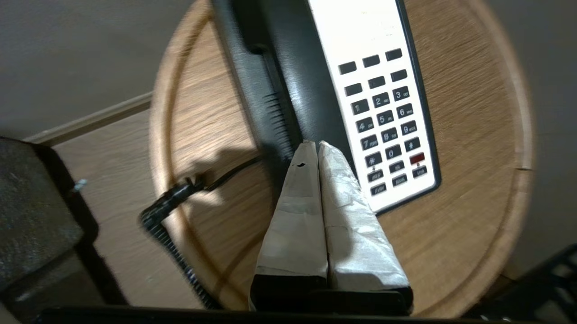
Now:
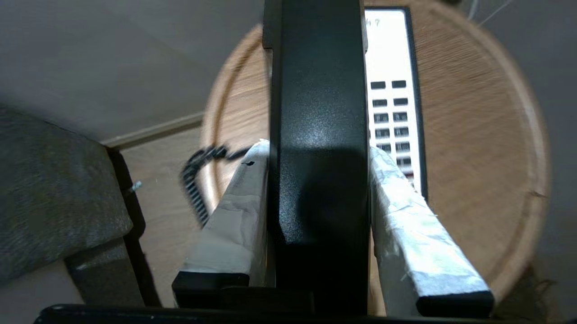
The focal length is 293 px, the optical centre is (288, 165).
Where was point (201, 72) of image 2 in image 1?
[138, 49]
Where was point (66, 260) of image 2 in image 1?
[1, 296]
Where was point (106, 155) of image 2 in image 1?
[33, 156]
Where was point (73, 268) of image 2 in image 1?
[12, 301]
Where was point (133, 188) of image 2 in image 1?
[77, 187]
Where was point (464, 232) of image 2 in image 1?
[457, 218]
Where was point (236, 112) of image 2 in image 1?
[192, 110]
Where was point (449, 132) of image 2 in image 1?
[437, 109]
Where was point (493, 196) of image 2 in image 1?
[484, 176]
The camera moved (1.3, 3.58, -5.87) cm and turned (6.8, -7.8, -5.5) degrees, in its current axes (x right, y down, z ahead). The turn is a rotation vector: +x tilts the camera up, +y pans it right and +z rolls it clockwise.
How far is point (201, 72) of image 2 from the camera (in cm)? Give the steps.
In image 1: (138, 49)
Lens distortion: small
With the camera's turn undone = (138, 49) rotated by (-6.8, 7.8, 5.5) degrees = (199, 82)
Disparity in y = 82 - 72 = 10 px
Pixels from centre = 82 - 165 = -83 px
Depth = (focal length * move down - pixels from centre * move ahead) / disparity = (293 * 3.58 - (-83) * (-5.87)) / 10 = (1048.94 - 487.21) / 10 = 561.73 / 10 = 56.2 cm
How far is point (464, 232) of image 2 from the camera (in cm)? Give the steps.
In image 1: (457, 218)
Lens distortion: small
With the camera's turn undone = (457, 218) rotated by (-6.8, 7.8, 5.5) degrees = (514, 282)
Disparity in x = 514 - 464 = 50 px
Pixels from centre = 514 - 288 = 226 px
Depth = (focal length * move right - pixels from centre * move ahead) / disparity = (293 * 1.3 - 226 * (-5.87)) / 50 = (380.9 - (-1326.62)) / 50 = 1707.52 / 50 = 34.2 cm
